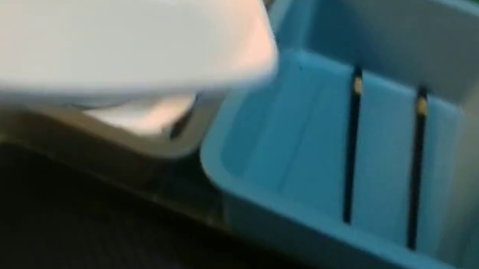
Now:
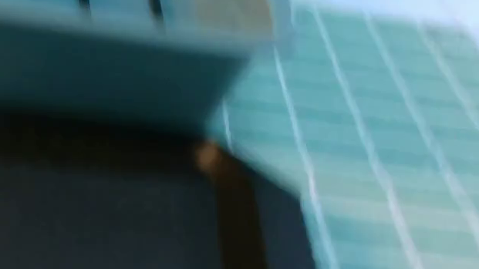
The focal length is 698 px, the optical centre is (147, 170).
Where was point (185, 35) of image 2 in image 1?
[421, 267]
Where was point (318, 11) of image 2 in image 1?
out of view
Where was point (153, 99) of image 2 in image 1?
out of view
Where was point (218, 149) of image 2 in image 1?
out of view
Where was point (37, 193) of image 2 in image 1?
out of view
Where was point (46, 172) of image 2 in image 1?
out of view
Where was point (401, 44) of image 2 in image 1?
out of view
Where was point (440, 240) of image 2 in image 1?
out of view
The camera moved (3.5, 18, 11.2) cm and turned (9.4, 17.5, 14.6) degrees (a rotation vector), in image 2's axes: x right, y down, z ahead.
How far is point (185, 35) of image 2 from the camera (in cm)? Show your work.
In image 1: (421, 267)
Lens distortion: small
Corrected for the turn = (421, 267) rotated by (-9.4, -17.5, -14.6) degrees = (230, 332)
Disparity in y = 332 - 35 = 297 px
Pixels from centre = 332 - 170 = 162 px
Depth = (focal length * move down - pixels from centre * move ahead) / disparity = (698 * 18 - 162 * 11.2) / 297 = (12564 - 1814.4) / 297 = 10749.6 / 297 = 36.2 cm
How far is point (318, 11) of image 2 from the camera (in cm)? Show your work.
In image 1: out of view, so can't triangulate
Estimated depth: about 62.4 cm
